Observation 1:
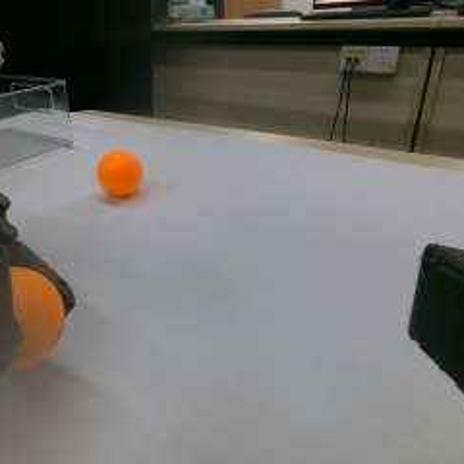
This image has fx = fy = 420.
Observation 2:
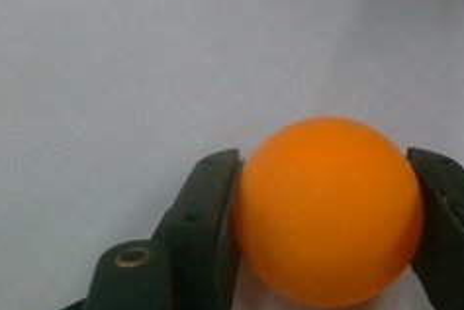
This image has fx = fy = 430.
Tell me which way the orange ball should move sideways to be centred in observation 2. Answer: left
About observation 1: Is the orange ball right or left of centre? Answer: left
